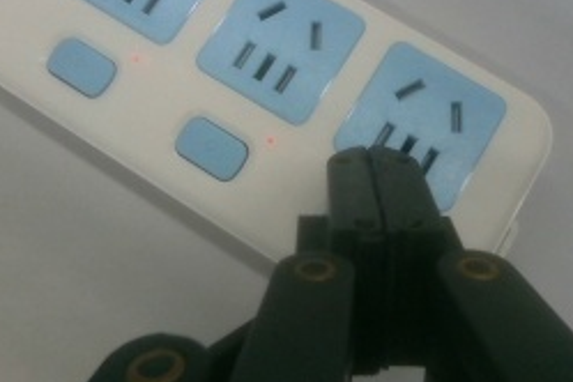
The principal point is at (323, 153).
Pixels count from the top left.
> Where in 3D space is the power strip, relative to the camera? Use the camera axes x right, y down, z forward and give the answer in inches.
(-1.1, -0.9, 5.1)
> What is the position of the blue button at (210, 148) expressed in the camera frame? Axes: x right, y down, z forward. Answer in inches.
(-1.1, -0.1, 5.0)
